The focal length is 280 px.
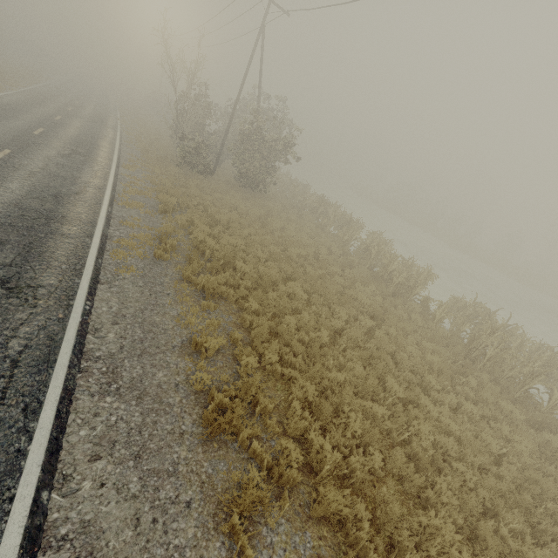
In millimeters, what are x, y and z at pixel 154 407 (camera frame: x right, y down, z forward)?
(-2173, 2249, 4879)

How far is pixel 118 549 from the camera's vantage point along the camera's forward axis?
329 centimetres

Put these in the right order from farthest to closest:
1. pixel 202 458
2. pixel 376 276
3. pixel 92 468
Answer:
pixel 376 276 → pixel 202 458 → pixel 92 468

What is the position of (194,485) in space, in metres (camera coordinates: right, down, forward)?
(-1.24, 3.04, 4.11)

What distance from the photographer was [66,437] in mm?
4004

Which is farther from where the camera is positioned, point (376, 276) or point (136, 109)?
point (136, 109)

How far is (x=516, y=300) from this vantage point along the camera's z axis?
2558cm

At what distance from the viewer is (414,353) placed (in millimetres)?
9484

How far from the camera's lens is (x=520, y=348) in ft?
37.4

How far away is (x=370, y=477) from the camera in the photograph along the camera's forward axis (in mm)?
5051

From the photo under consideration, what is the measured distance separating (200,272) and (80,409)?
5424 mm

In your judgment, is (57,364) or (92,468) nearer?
(92,468)

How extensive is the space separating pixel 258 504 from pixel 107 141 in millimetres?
22765

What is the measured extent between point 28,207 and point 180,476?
352 inches

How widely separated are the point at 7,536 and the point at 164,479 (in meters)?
1.64

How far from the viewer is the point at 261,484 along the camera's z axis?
4.14m

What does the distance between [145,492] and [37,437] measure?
1635 mm

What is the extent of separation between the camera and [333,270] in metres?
13.2

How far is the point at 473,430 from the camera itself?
24.4ft

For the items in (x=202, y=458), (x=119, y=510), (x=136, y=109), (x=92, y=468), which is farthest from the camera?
(x=136, y=109)

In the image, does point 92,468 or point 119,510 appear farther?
point 92,468
